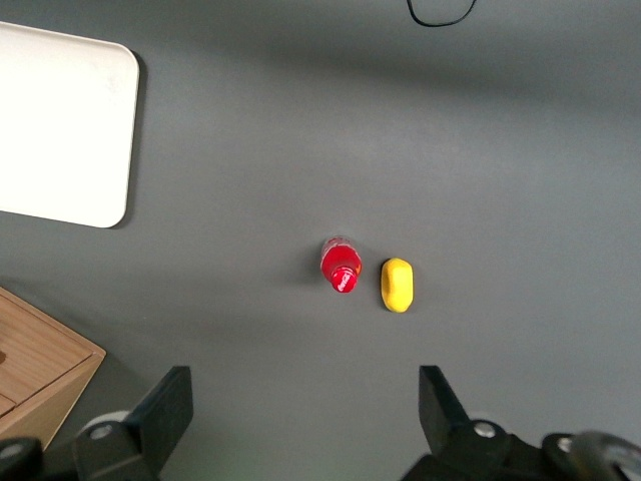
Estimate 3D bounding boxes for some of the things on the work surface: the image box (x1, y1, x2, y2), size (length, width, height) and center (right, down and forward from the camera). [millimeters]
red bottle: [320, 236, 362, 294], [44, 42, 187], [25, 21, 507] mm
yellow object: [381, 258, 414, 313], [79, 43, 46], [113, 66, 584] mm

